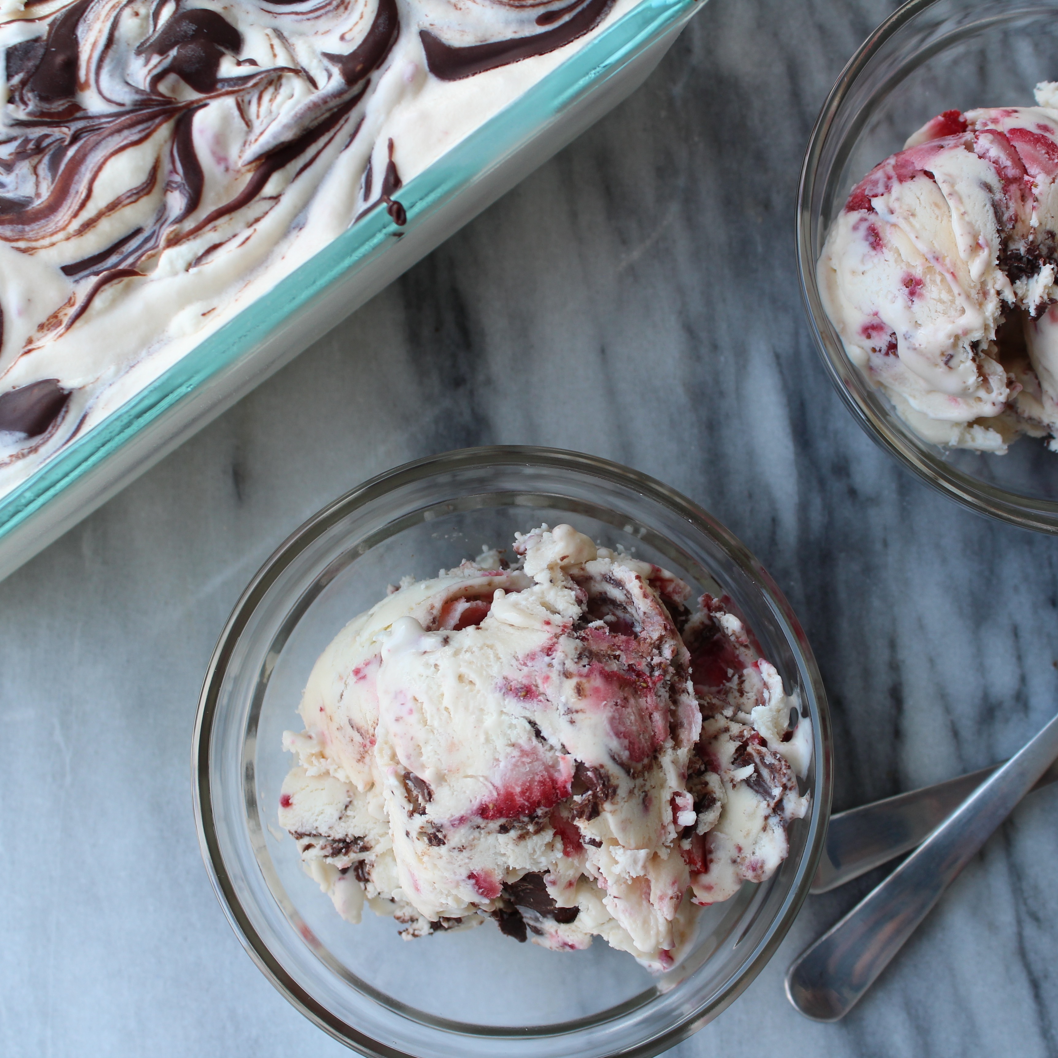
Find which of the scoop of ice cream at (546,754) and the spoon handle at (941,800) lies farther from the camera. spoon handle
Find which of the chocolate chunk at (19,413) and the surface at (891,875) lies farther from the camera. surface at (891,875)
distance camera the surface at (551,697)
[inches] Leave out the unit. 7.7
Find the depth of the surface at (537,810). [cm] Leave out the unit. 19.5
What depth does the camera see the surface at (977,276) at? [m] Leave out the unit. 0.204
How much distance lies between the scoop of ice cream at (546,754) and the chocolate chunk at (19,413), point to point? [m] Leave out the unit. 0.108
